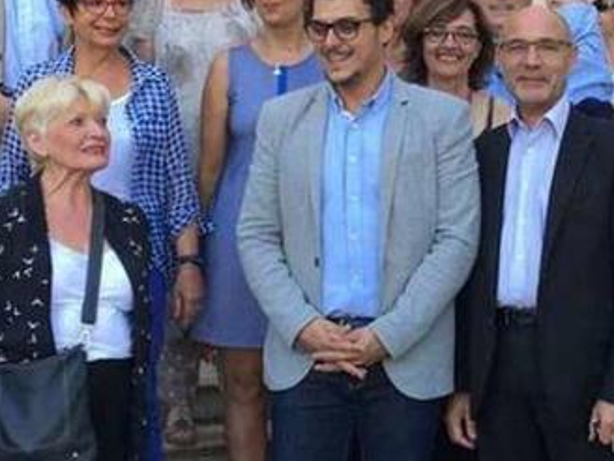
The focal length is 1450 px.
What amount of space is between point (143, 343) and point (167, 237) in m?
0.53

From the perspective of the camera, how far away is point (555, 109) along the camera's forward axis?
3.74m

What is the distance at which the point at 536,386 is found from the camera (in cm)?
359

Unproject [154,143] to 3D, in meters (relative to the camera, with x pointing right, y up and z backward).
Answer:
(-0.42, 0.24, -4.14)

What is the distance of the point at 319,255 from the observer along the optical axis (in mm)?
3718

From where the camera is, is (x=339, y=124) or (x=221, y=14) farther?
(x=221, y=14)

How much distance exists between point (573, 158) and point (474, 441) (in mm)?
781

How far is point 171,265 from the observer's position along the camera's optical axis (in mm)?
4203

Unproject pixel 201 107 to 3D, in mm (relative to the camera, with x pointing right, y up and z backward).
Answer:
(-311, 364, -4393)

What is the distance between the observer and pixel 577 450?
359 centimetres

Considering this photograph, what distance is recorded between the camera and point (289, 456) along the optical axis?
3691 millimetres

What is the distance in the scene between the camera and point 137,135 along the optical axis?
13.5 ft

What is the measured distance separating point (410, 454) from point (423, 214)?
0.61 m

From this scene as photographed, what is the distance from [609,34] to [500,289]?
5.66 feet

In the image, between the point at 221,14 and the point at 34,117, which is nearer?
the point at 34,117

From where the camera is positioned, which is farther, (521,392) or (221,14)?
(221,14)

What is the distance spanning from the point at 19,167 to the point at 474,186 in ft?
4.05

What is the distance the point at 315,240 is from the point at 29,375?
775 millimetres

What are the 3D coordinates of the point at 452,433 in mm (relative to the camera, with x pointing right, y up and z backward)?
(381, -535, -3798)

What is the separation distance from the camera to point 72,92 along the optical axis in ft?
12.1

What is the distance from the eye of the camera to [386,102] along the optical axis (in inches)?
150
